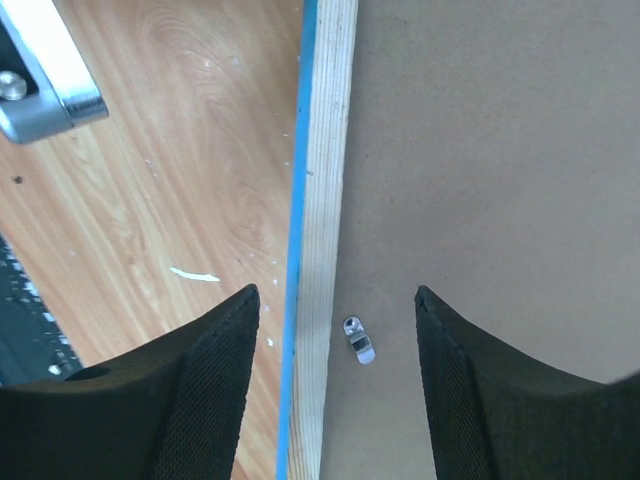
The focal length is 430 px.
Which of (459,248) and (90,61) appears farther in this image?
(90,61)

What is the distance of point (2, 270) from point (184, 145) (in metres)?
0.161

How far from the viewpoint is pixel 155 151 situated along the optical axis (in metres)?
0.290

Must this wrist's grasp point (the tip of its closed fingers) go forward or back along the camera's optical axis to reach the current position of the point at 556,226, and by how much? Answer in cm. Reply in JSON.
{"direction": "forward", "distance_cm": 3.2}

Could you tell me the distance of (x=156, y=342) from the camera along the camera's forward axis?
9.5 centimetres

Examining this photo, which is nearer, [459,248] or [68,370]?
[459,248]

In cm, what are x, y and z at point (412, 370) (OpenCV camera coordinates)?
(4.4, 6.2, 20.3)

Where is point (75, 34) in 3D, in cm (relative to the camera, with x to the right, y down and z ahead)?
(-15.0, -12.7, 27.6)

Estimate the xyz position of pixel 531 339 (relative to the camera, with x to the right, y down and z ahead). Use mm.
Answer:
(102, 48, 199)

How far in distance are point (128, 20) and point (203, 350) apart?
0.254 meters

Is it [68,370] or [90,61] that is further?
[68,370]

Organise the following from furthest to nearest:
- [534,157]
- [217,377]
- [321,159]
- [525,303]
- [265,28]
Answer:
[265,28] → [525,303] → [534,157] → [321,159] → [217,377]

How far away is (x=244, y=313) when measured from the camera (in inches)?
4.99

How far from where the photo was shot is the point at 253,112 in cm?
27.8

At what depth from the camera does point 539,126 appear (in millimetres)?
166

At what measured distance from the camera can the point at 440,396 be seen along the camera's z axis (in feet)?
0.320

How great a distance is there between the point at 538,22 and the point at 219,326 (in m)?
0.154

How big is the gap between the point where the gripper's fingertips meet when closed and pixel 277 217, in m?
0.152

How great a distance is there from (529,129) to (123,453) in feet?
0.554

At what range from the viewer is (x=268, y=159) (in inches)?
11.22

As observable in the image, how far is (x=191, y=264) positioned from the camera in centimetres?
30.7

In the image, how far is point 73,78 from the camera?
106mm

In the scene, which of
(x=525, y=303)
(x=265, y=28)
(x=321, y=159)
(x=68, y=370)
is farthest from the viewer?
(x=68, y=370)

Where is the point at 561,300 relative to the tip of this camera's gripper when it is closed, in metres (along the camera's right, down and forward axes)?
(0.107, 0.010, 0.043)

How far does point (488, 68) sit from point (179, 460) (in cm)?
15.6

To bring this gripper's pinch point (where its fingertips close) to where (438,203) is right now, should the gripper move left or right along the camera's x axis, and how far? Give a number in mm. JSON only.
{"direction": "right", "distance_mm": 41}

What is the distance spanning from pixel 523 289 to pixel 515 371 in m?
0.129
